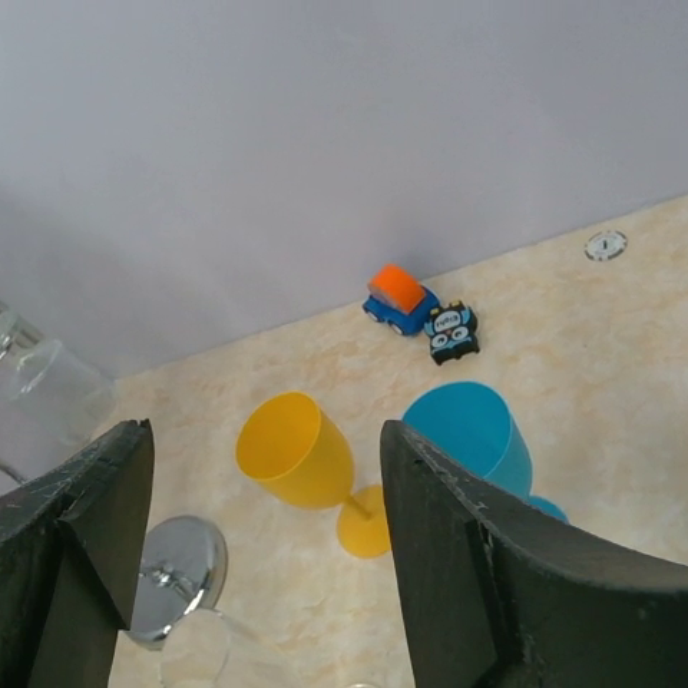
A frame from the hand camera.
What depth would a depth sensor at the camera report for the toy car at 397,304? Use centimeters.
69.5 cm

will need to grip the toy car at 397,304, how wide is it
Use centimeters.
7.9 cm

Depth of the yellow goblet from the viewer? Use centimeters.
47.6 cm

